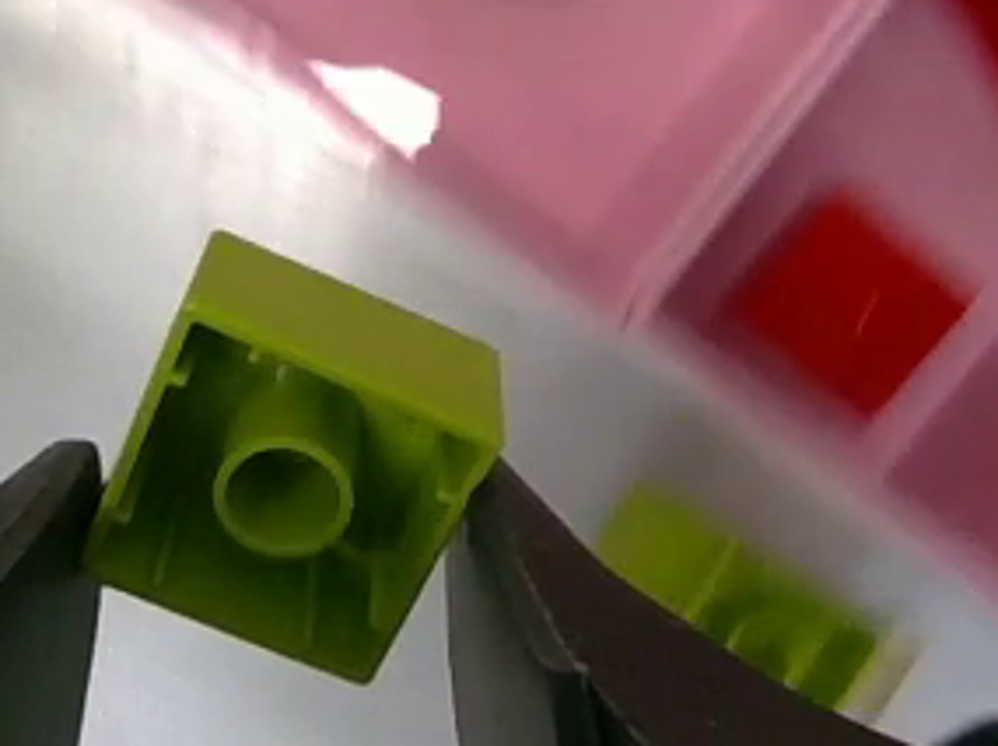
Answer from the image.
Prompt: How wide does the red lego brick at [842, 295] measure?
Response: 0.034 m

Prompt: How far is the red lego brick at [842, 295] from where the picture was taken?
Response: 0.247 m

